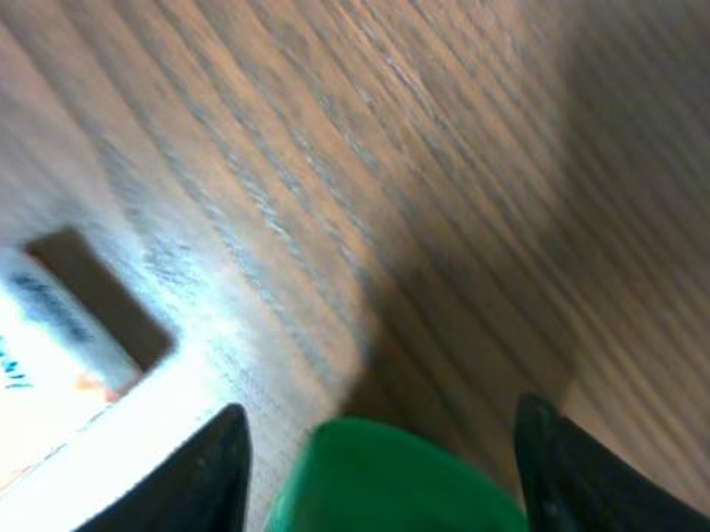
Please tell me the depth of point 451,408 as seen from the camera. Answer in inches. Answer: Close to 6.1 inches.
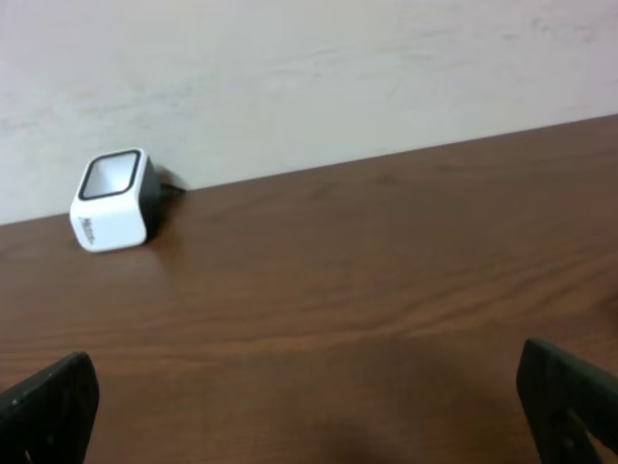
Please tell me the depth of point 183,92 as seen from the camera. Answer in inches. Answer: Close to 21.8 inches.
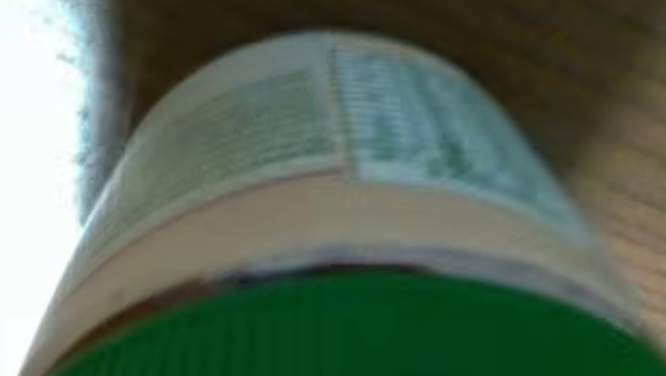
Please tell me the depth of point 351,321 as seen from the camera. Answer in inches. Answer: Close to 2.0 inches.
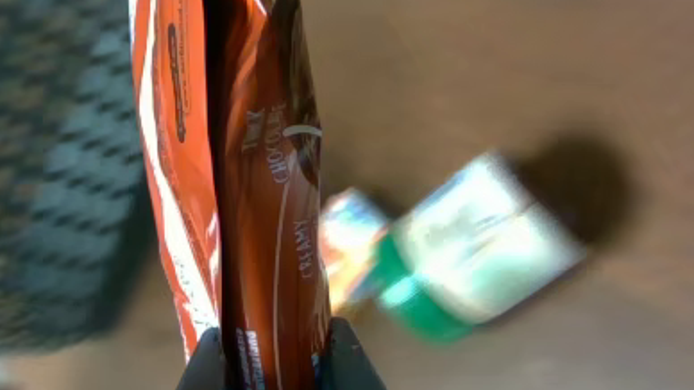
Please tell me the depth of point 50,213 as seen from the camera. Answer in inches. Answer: Close to 18.6 inches.
